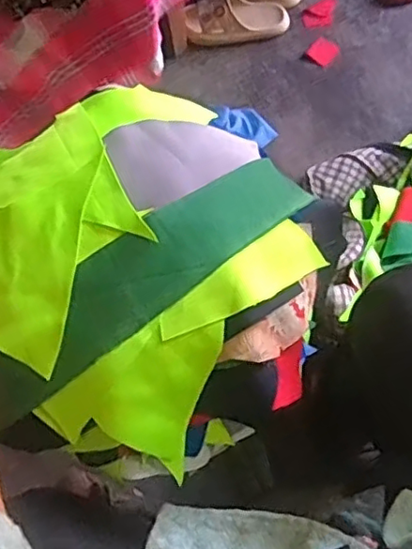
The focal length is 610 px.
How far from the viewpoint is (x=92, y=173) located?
540mm

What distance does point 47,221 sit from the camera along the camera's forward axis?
53.0 centimetres

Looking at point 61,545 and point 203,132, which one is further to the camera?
point 203,132

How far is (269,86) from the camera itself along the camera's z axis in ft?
3.806

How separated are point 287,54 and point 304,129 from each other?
7.53 inches

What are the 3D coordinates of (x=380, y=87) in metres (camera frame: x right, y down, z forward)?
(0.342, -0.365, 1.156)

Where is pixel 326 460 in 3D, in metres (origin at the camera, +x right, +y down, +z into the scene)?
(0.162, 0.248, 0.846)

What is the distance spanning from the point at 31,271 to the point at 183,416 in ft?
0.571

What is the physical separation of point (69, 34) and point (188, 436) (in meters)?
0.637

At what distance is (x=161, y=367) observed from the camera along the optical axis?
1.664 ft

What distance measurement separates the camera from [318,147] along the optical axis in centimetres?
110.5

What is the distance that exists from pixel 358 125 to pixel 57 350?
0.805 meters

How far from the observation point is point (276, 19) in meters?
1.206

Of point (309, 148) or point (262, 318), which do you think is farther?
point (309, 148)

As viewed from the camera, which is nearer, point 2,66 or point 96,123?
point 96,123

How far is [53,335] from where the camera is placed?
514 mm

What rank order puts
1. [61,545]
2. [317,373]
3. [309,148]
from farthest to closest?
[309,148]
[317,373]
[61,545]

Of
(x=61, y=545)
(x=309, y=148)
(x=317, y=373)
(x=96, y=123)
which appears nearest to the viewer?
(x=61, y=545)

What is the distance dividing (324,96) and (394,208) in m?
0.312

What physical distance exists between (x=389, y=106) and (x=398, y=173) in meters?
0.187

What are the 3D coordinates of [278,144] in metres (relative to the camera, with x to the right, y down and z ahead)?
(0.133, -0.239, 1.109)

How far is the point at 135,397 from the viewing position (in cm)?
50.8

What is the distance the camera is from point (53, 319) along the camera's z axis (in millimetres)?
515
